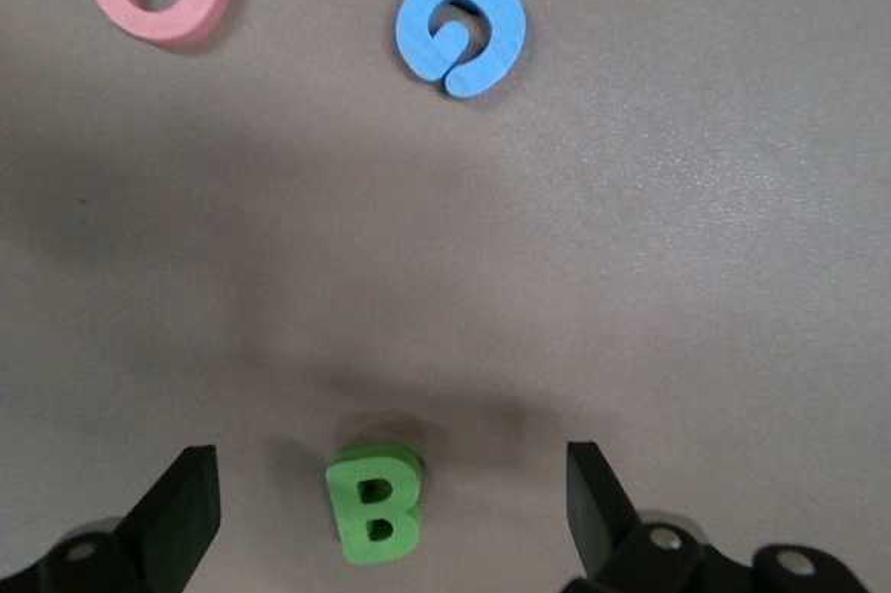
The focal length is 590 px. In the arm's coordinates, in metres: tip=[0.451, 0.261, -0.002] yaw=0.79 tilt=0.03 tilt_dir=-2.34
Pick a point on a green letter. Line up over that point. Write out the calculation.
Green letter: at (375, 480)
Where the gripper would land: (392, 454)
Offset right in the picture: about -0.005 m
Offset up in the picture: about -0.008 m
Picture right, in the arm's axes = (cos(yaw), sin(yaw)) = (cos(0.79), sin(0.79)) = (0.704, 0.710)
Picture up, in the arm's axes = (-sin(yaw), cos(yaw)) = (-0.710, 0.704)
Move = offset right * picture right + offset up * picture up = -0.005 * (0.704, 0.710) + (-0.008) * (-0.710, 0.704) = (0.002, -0.009) m
Goal = tip + move = (0.451, 0.261) + (0.002, -0.009) = (0.453, 0.252) m
Length of the move = sqrt(0.002^2 + (-0.009)^2) = 0.009 m
Already lined up (within 0.02 m)? 0.009 < 0.02, so yes
